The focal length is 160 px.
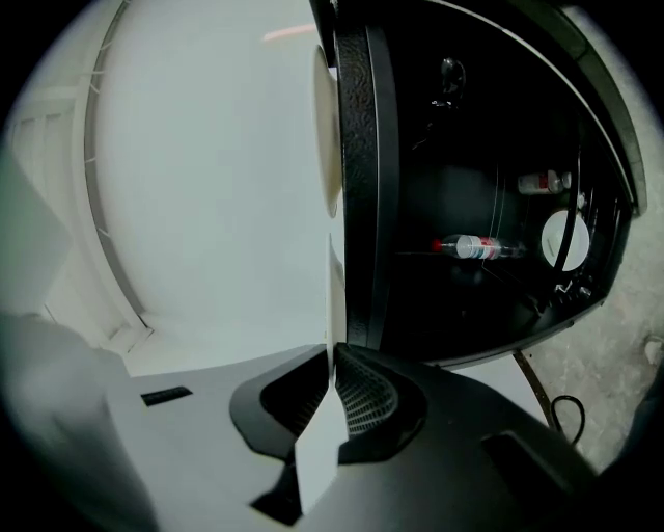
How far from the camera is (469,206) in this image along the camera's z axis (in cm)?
33.5

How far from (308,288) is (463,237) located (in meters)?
0.487

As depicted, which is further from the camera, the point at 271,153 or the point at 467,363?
the point at 271,153

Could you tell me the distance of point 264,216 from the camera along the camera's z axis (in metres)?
0.445

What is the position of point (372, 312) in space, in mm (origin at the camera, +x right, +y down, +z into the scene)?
(33, 37, 123)

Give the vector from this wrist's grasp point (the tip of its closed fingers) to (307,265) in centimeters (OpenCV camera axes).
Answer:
(-7.3, -5.7, 38.6)

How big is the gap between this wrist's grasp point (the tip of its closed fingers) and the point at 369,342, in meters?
0.049

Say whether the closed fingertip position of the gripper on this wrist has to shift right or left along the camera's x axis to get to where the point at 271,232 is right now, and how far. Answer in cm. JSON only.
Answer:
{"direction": "left", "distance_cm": 18.4}

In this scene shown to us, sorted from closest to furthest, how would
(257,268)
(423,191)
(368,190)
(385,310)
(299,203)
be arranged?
(368,190)
(385,310)
(423,191)
(299,203)
(257,268)

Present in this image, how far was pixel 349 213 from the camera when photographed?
8.6cm

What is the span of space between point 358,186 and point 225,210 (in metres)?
0.537

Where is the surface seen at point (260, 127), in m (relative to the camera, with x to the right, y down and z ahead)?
(-0.199, -0.386, 0.327)

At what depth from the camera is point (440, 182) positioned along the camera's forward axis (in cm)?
32.5

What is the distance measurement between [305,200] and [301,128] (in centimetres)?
19.6

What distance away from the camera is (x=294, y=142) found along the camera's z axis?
1.140 feet

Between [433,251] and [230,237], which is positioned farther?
[230,237]

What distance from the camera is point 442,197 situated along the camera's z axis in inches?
13.39

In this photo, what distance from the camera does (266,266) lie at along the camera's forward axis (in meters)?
0.513

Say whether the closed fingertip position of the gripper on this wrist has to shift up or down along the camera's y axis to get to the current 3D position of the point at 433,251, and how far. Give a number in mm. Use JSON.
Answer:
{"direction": "up", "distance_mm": 92}

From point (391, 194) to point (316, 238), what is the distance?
38.5 cm

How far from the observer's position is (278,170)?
384 mm

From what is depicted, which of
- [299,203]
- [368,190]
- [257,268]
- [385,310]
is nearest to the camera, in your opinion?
[368,190]

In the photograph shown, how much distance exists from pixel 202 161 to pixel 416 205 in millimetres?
670

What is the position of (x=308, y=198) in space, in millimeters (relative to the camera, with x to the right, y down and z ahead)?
(-67, -188, 413)

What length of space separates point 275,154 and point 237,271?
0.420 m

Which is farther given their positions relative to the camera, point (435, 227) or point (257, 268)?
point (257, 268)

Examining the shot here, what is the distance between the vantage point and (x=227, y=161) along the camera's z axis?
0.373 m
